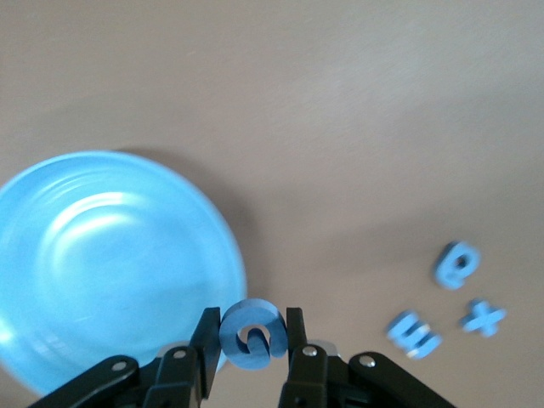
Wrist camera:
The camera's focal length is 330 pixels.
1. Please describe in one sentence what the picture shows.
A black gripper holds a blue, curved character near a light blue plate, while three more small blue characters lie on a plain greyish-beige surface to the right.
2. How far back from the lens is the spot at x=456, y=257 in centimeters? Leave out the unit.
24.7
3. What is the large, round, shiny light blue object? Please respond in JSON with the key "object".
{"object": "plate"}
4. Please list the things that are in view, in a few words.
Blue plate, blue foam-like characters, black gripper, plain surface
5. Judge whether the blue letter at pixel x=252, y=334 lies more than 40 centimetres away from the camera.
No
